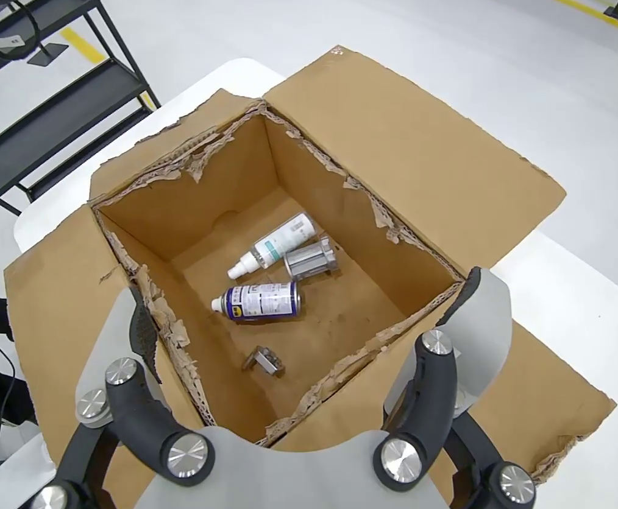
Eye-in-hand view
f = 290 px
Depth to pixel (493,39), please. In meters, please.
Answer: Approx. 1.725 meters
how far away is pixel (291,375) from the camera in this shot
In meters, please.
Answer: Approx. 0.363 meters
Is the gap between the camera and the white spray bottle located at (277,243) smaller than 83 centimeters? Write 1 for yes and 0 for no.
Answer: 1
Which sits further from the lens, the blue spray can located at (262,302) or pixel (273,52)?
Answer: Pixel (273,52)
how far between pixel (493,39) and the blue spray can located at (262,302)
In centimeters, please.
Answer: Approx. 220.8 centimeters
